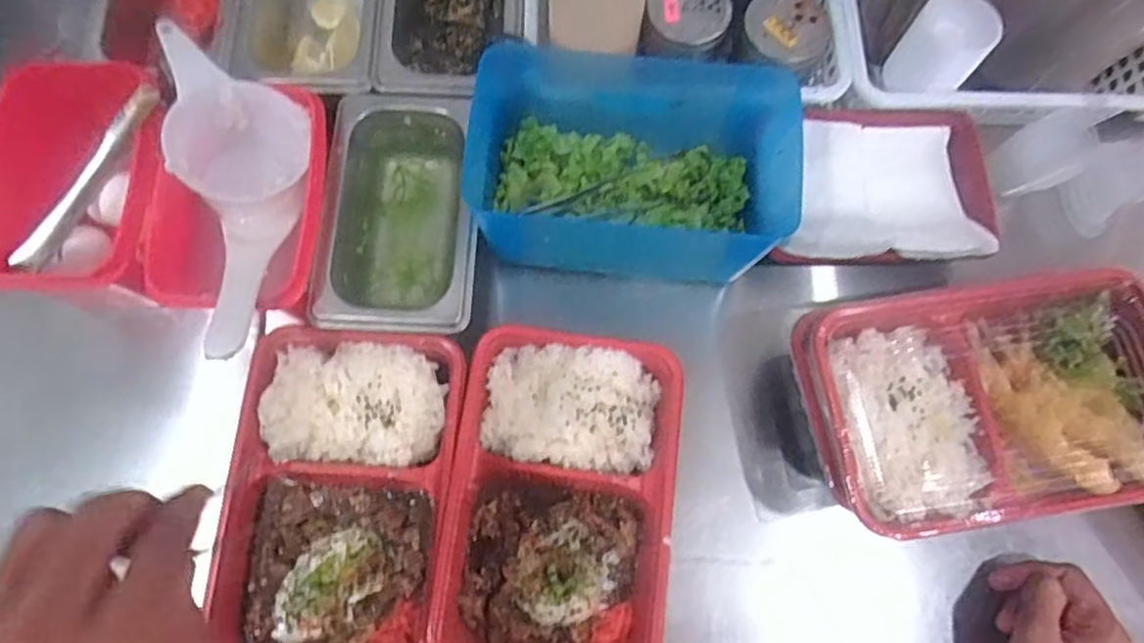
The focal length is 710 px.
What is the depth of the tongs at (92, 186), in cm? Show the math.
Endpoints: (159, 87), (20, 271)
Real size ≈ 15.1 cm
Size in the image = sqrt((159 - 20)^2 + (271 - 87)^2) = 231 px
Distance = focal length * real size / size in the image = 710 * 15.1 / 231 = 46.4 cm
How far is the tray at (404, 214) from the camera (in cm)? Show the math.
Endpoints: (393, 96), (393, 330)
Real size ≈ 16.7 cm
Size in the image = 330 - 96 = 234 px
Distance = focal length * real size / size in the image = 710 * 16.7 / 234 = 50.7 cm
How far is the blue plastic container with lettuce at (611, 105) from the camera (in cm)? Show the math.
Endpoints: (464, 148), (803, 183)
Real size ≈ 24.4 cm
Size in the image = sqrt((803 - 464)^2 + (183 - 148)^2) = 341 px
Distance = focal length * real size / size in the image = 710 * 24.4 / 341 = 50.8 cm
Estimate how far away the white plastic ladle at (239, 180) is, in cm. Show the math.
Endpoints: (195, 43), (208, 359)
Real size ≈ 21.3 cm
Size in the image = sqrt((208 - 195)^2 + (359 - 43)^2) = 316 px
Distance = focal length * real size / size in the image = 710 * 21.3 / 316 = 47.9 cm
